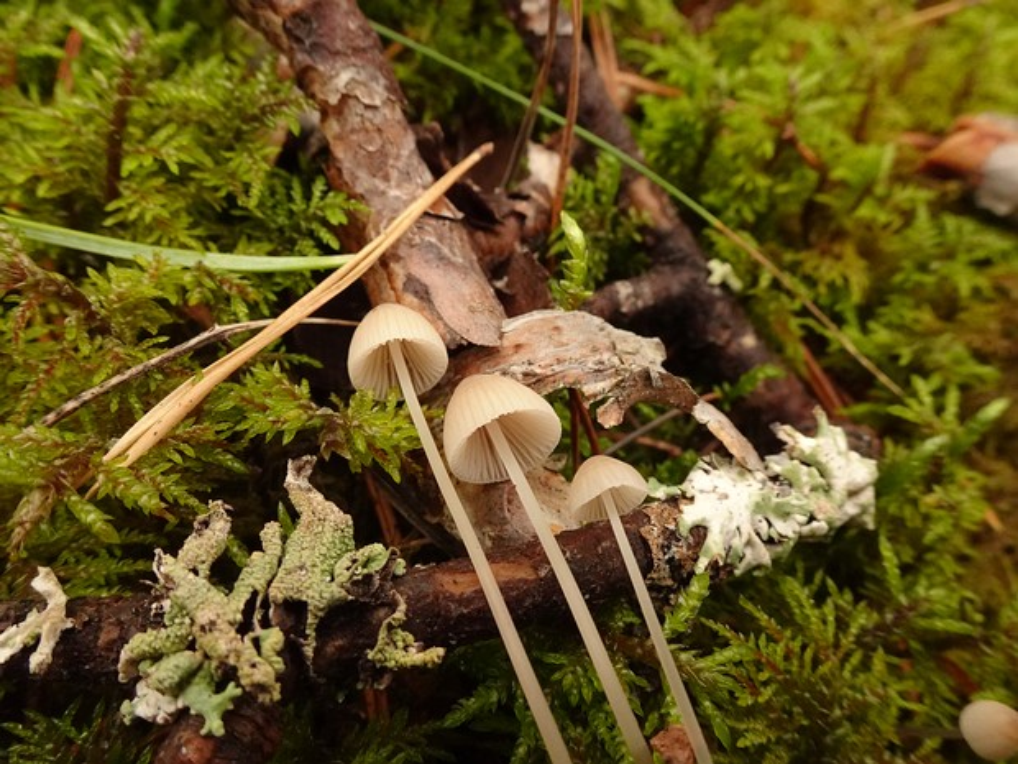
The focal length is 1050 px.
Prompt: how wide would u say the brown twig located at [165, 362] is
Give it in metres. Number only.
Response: 0.001

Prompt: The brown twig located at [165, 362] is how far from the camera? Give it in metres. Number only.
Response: 0.092

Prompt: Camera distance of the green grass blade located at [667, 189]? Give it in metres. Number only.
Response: 0.121

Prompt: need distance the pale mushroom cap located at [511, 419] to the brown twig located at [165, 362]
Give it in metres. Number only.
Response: 0.031

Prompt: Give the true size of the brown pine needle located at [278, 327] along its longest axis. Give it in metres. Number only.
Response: 0.044

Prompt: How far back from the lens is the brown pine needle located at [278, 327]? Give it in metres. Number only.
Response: 0.096

